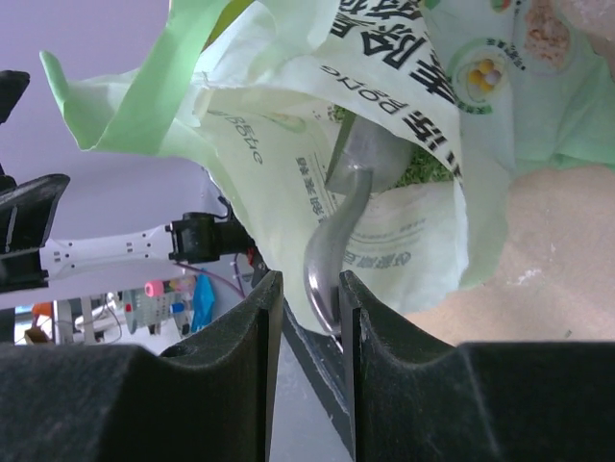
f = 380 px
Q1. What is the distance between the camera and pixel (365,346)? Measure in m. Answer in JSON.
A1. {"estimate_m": 0.075}

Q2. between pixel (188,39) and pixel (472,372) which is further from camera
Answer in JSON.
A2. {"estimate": "pixel (188,39)"}

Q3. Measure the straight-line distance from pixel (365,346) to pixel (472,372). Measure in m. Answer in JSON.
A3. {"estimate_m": 0.043}

